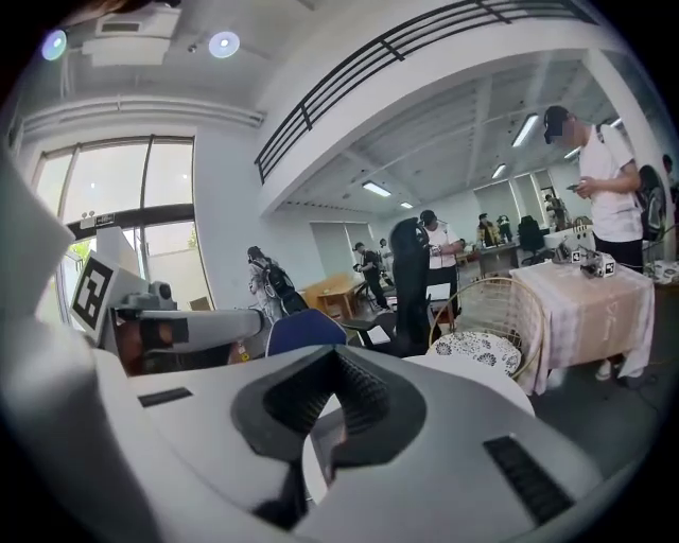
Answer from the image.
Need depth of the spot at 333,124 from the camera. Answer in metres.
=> 1.482 metres.
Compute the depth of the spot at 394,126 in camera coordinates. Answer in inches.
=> 68.0 inches.
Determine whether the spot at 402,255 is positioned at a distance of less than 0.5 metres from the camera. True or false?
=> False.
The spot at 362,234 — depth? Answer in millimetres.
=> 5397 millimetres.
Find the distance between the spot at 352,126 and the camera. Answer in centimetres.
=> 137.1 centimetres.
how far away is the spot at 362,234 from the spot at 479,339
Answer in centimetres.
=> 504.8 centimetres.
